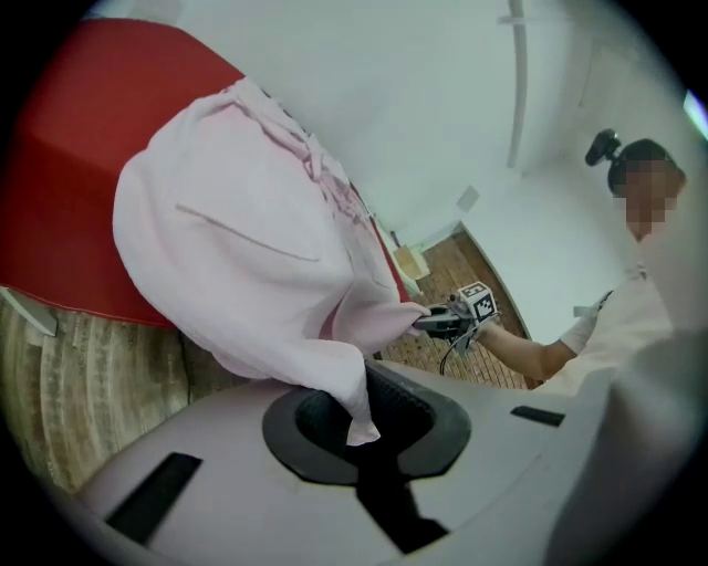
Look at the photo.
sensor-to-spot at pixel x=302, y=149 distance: 29 cm
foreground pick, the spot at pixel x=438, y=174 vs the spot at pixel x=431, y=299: the spot at pixel x=438, y=174
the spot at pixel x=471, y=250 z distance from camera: 143 cm
